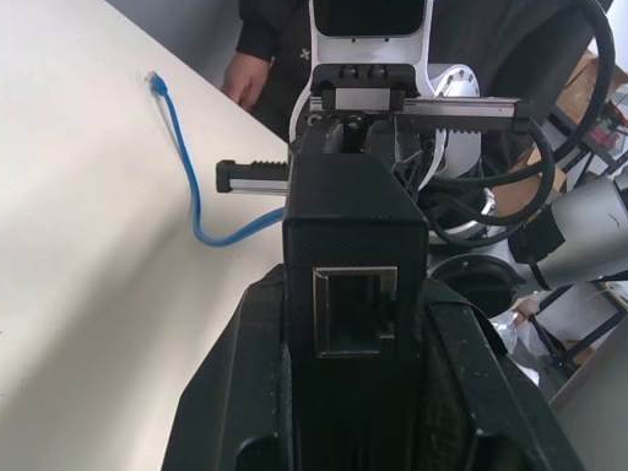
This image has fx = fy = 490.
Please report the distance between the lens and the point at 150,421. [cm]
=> Roughly 20.4 cm.
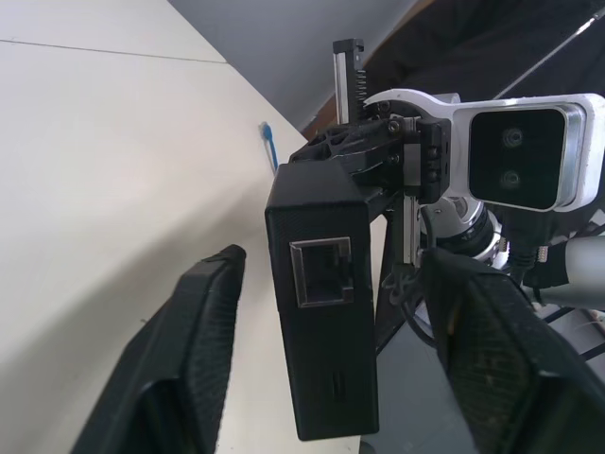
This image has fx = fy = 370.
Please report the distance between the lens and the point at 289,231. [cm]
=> Roughly 8.3 cm.
